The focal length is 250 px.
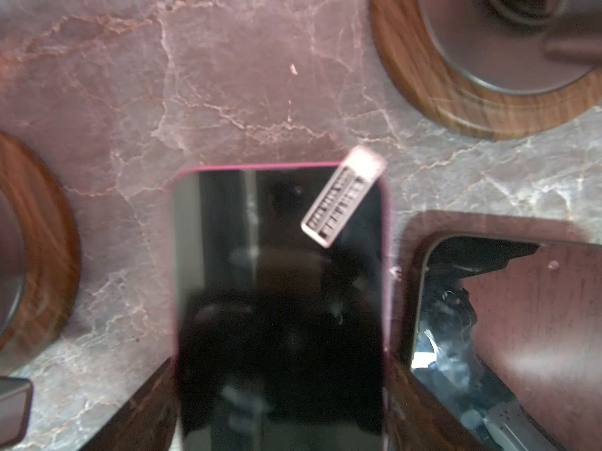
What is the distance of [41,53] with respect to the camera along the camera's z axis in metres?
0.085

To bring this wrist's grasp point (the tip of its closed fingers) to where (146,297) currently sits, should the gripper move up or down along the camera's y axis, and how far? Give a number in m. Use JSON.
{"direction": "up", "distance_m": 0.025}

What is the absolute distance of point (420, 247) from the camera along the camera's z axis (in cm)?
9.7

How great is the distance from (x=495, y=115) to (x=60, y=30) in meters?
0.157

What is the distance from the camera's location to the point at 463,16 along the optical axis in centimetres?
8.6

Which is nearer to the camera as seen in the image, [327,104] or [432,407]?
[432,407]

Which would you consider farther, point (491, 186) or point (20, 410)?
point (491, 186)

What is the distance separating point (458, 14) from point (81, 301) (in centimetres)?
16.3

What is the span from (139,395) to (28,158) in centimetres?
8.7

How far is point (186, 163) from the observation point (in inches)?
3.59

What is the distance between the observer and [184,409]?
0.090 metres

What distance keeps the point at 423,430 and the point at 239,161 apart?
9.4cm

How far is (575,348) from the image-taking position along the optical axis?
0.342ft

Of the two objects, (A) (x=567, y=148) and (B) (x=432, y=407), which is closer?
(B) (x=432, y=407)

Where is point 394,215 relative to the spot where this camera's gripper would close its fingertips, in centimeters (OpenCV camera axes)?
(4.3, -5.4, 0.4)

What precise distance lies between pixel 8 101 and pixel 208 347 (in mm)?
113

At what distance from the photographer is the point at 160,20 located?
0.289 ft

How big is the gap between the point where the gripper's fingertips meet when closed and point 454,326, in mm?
65

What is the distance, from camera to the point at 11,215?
79 mm

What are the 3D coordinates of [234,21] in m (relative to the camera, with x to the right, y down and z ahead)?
(-0.025, -0.069, 0.090)

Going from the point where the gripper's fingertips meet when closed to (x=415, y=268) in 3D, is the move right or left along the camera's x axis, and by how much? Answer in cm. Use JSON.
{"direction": "right", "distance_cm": 5.0}

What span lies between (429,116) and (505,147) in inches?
1.20

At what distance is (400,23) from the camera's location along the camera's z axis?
0.291ft

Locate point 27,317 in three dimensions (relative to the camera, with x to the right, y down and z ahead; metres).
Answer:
(-0.097, 0.031, 0.082)

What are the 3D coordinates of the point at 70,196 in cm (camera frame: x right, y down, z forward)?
(-8.7, -1.0, 8.9)
